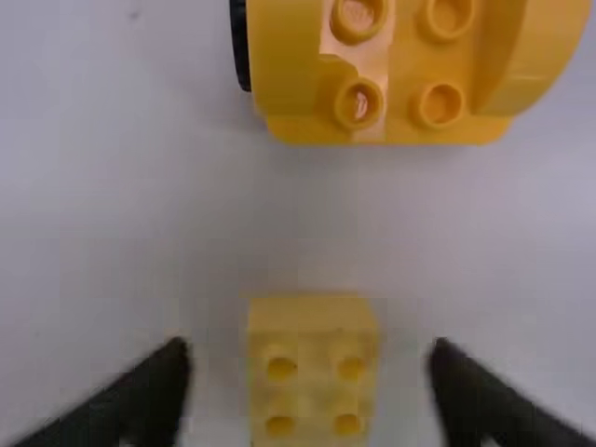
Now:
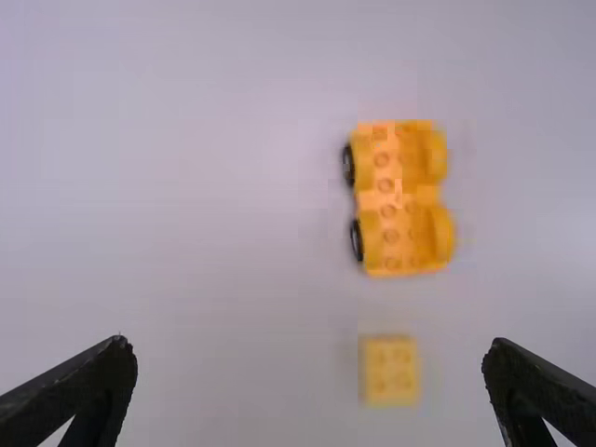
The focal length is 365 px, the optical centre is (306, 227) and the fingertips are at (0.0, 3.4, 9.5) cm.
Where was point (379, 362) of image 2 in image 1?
[275, 367]
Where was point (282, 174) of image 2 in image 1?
out of view
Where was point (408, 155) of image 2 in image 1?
out of view
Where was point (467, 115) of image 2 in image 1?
out of view
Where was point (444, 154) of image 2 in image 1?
out of view
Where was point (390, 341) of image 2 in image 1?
[319, 305]
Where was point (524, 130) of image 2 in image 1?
out of view
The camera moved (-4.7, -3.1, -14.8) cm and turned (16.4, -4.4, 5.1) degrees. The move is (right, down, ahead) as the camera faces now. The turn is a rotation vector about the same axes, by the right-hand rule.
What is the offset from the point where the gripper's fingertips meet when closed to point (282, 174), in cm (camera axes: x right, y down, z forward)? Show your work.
Match in image 1: out of view, so can't triangulate
Estimated depth ≈ 24.2 cm
Right of the camera = (x − centre x) × depth ÷ focal length = (282 − 306) × 24.2 ÷ 365 = -1.6 cm
Down from the camera = (y − centre y) × depth ÷ focal length = (174 − 227) × 24.2 ÷ 365 = -3.5 cm
From the fingertips = (right, down, depth) − fingertips = (-1.6, -3.5, 24.2) − (0.0, 3.4, 9.5) = (-1.6, -6.9, 14.7) cm
If I closed now, would that point be between the fingertips? no
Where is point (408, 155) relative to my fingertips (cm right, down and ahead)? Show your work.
Match in image 1: out of view, so can't triangulate
Estimated depth ≈ 22.1 cm
Right of the camera = (x − centre x) × depth ÷ focal length = (408 − 306) × 22.1 ÷ 365 = 6.2 cm
Down from the camera = (y − centre y) × depth ÷ focal length = (155 − 227) × 22.1 ÷ 365 = -4.4 cm
From the fingertips = (right, down, depth) − fingertips = (6.2, -4.4, 22.1) − (0.0, 3.4, 9.5) = (6.2, -7.8, 12.6) cm
If I closed now, would that point be between the fingertips? no
